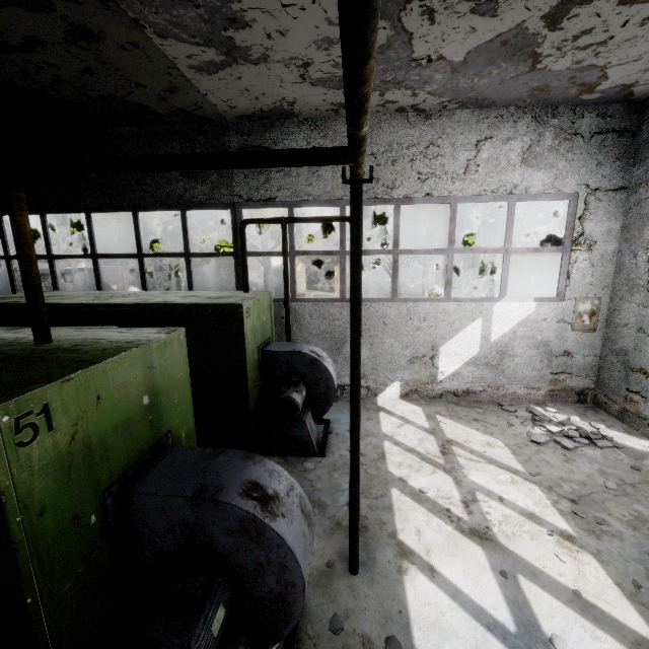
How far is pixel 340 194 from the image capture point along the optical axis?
780 cm

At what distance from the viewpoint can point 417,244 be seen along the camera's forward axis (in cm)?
1155

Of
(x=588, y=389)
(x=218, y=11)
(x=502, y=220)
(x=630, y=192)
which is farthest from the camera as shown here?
(x=502, y=220)

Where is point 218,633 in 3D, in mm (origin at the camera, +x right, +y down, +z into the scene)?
(-760, 2213, 2326)

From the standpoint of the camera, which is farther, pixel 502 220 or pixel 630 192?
pixel 502 220

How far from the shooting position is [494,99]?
6.77 m

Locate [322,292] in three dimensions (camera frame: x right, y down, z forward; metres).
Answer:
(-0.15, -3.12, 31.66)

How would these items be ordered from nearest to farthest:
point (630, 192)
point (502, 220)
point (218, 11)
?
point (218, 11) → point (630, 192) → point (502, 220)

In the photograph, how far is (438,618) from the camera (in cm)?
343

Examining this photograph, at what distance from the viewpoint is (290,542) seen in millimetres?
2588

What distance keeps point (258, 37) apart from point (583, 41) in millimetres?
4908

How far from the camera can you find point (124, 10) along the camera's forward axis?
4.20m

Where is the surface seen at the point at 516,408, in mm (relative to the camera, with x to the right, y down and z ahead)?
(4784, 2083, 8078)

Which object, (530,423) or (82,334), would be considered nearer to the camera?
(82,334)

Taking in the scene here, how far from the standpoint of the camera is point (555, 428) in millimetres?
6938

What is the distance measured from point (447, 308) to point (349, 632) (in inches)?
260

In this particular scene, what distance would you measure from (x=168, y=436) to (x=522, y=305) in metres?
8.09

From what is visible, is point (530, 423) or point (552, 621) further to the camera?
point (530, 423)

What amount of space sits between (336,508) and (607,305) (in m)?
7.87

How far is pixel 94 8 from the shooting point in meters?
4.16

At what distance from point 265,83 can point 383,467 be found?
7.39 meters

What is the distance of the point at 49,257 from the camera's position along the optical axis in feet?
29.1

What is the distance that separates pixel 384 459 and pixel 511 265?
36.2 ft
